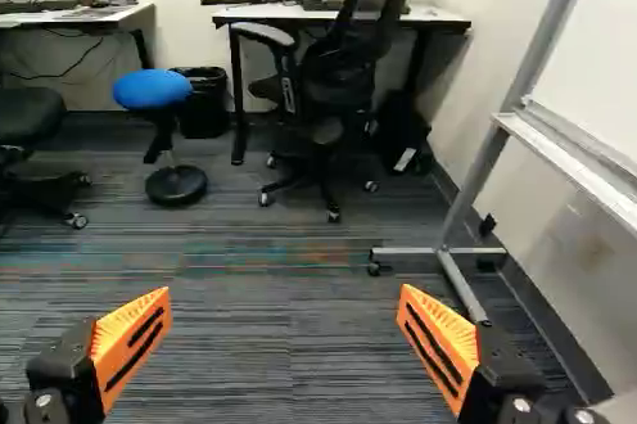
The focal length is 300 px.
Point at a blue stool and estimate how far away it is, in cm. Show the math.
Pixel: (150, 93)
Endpoints: (145, 69), (189, 202)
Span in the image = sqrt((189 - 145)**2 + (202 - 69)**2) = 140 px
Actual span ~ 61.4 cm
Distance from the camera = focal length * actual span / span in the image = 300 * 61.4 / 140 = 131.6 cm
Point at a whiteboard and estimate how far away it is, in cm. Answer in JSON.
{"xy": [609, 73], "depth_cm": 58.4}
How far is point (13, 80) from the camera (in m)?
2.082
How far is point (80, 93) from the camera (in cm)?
217.0
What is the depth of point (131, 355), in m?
0.147
